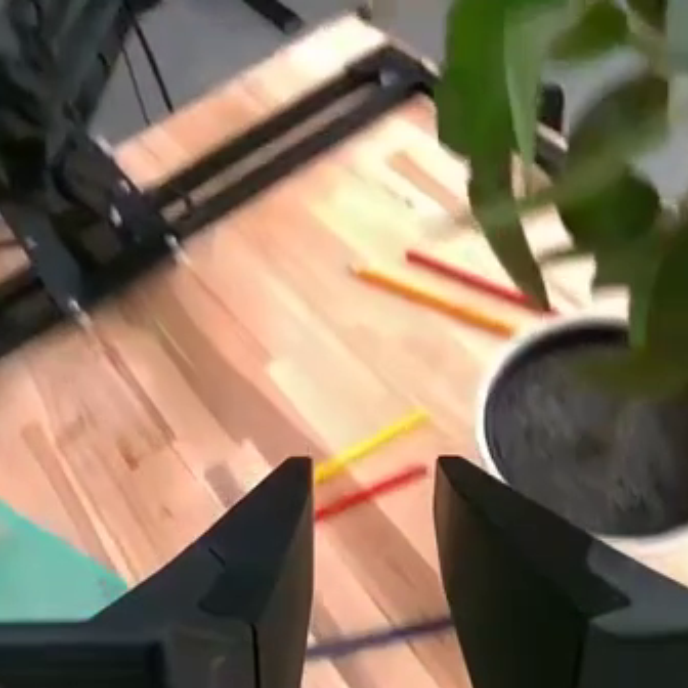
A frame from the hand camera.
Q: Which side of the image, left or right, is farther from the white pot near [574, 324]? Format: JSON
A: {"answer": "left"}
Q: If someone wants to set a spoon beside the red pencil near [414, 471] on the side opposite the gripper, which side, right or left, in the camera's view should they use? Format: JSON
A: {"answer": "right"}
